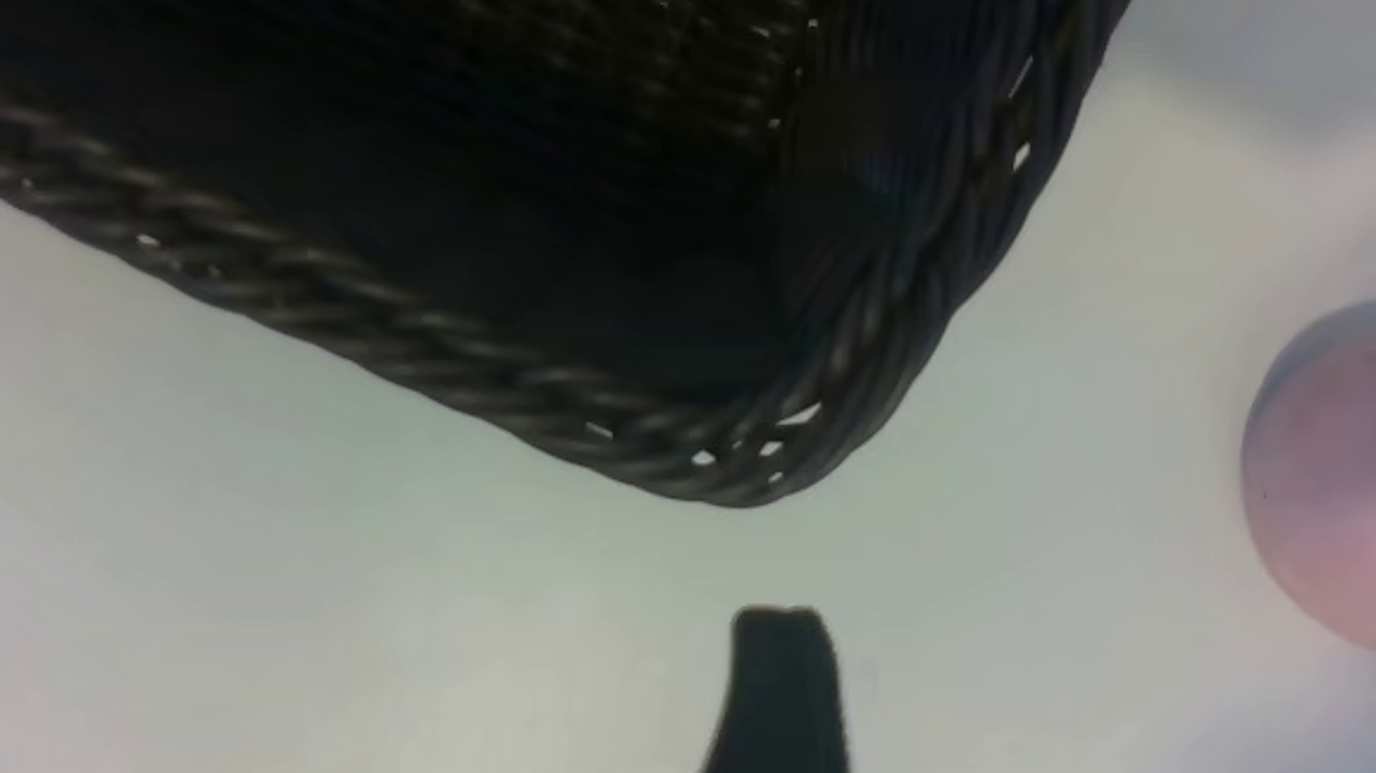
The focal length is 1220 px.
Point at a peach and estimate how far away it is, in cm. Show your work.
Position in the image: (1317, 475)
Endpoints: (1308, 328), (1308, 614)
Span in pixels = 614 - 328 = 286 px
Real span: about 5.0 cm
Depth = focal length * real span / span in pixels = 1220 * 5.0 / 286 = 21.3 cm
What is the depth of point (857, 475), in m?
0.226
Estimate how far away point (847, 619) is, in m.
0.226
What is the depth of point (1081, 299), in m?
0.223
